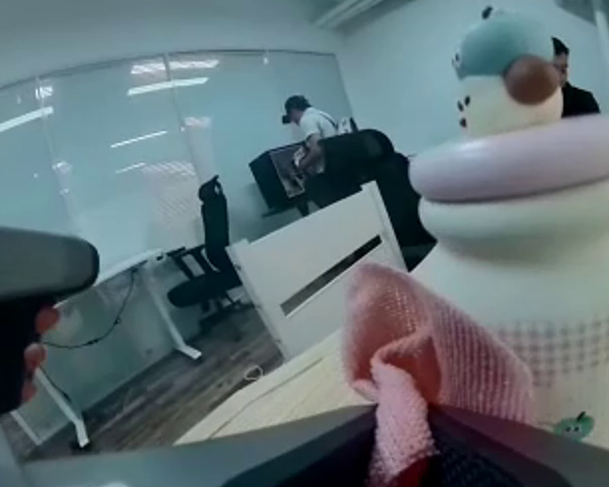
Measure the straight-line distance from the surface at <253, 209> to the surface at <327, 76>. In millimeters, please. around 2043 millimeters
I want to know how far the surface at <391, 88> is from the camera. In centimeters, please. around 340.6 centimeters
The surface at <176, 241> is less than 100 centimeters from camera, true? no
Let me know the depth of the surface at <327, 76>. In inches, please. around 144.0 inches
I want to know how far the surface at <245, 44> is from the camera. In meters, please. around 2.953 meters
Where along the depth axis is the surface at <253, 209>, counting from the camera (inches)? around 119.7 inches
